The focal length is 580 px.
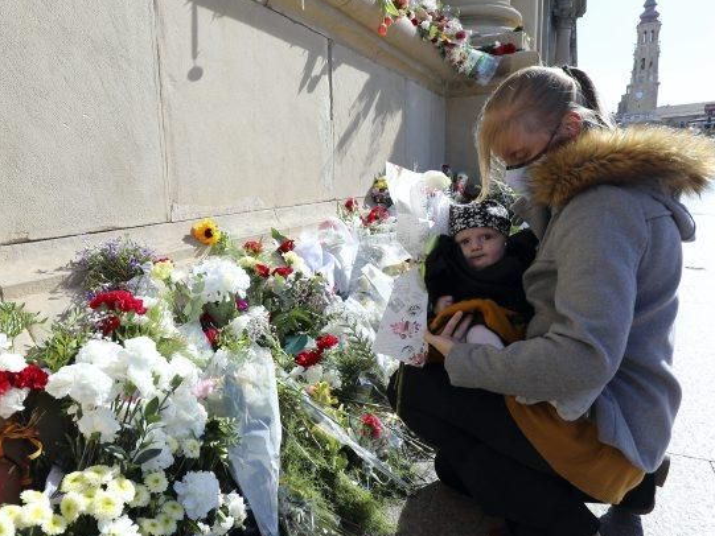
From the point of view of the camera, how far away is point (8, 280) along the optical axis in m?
2.12

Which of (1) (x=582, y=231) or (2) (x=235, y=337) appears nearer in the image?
(1) (x=582, y=231)

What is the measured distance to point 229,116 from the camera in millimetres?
3483

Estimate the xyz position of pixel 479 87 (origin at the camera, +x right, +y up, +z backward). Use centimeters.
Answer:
(165, 248, -809)

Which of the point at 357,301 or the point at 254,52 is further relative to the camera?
the point at 254,52

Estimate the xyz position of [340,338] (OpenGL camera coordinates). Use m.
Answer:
(-0.09, -0.34, -2.78)

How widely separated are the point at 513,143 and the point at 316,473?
1.29 meters

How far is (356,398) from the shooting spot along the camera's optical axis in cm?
263

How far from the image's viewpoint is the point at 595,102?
6.02 ft

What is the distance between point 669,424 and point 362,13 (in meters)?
4.31

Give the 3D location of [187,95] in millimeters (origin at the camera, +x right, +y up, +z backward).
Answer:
(-940, 949, -3124)

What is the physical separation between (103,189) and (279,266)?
0.94 meters

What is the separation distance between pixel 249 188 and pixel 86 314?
1.84m

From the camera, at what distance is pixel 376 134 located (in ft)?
18.9

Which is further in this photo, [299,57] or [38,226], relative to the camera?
[299,57]

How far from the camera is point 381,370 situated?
2702 millimetres

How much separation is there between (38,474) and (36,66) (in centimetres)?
162

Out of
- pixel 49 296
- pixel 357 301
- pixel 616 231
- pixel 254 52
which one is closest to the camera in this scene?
pixel 616 231

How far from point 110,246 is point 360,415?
132 centimetres

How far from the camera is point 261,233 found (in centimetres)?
365

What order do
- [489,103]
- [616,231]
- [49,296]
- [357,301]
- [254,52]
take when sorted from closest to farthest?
[616,231], [489,103], [49,296], [357,301], [254,52]

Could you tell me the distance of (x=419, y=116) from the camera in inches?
278

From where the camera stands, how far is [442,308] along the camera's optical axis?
1975 millimetres
